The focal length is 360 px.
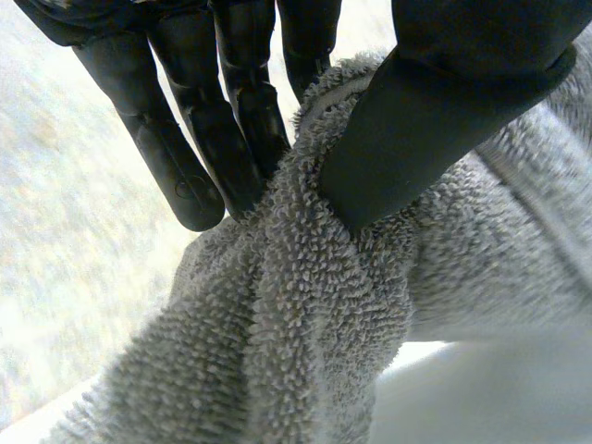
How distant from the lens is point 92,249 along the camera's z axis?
0.62 metres

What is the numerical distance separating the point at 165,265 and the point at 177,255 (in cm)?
2.8

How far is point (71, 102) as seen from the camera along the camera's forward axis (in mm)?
600

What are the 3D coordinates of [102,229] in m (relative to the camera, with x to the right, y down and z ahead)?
(-0.336, 0.008, 0.624)

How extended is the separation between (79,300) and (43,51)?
0.41 m

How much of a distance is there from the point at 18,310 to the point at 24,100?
337 millimetres

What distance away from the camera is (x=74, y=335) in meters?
0.61

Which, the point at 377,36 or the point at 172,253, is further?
the point at 377,36

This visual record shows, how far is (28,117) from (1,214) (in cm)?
15.9

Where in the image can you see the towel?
[305,343]

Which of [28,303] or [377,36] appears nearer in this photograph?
[28,303]

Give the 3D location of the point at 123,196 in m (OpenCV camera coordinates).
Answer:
(-0.305, -0.050, 0.637)

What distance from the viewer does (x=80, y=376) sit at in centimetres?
61.7

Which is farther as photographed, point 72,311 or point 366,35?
point 366,35

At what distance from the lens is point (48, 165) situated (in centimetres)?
59.0

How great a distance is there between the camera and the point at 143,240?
65.2 centimetres

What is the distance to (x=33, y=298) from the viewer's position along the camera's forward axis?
0.59m

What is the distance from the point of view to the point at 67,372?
60.8 cm
